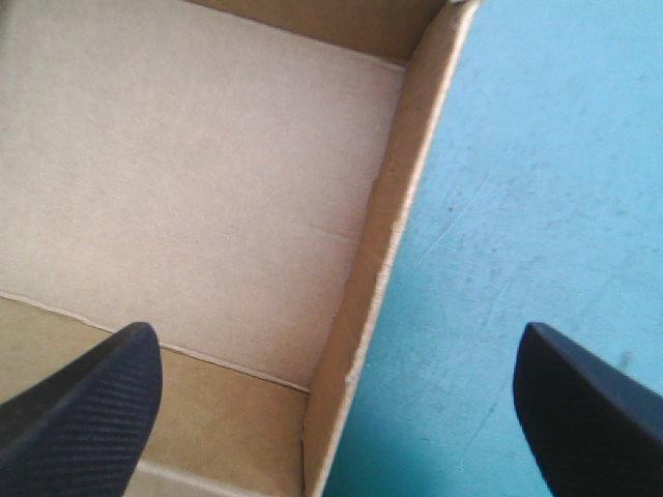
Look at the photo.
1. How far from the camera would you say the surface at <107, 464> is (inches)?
roughly 3.8 in
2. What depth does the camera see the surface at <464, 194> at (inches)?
roughly 10.6 in
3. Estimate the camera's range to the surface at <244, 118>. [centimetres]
roughly 27.2 cm
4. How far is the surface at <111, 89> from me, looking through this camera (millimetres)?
roughly 274 mm
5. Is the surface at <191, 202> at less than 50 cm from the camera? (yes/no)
yes
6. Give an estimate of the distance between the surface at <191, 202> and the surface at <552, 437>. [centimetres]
roughly 21.4 cm
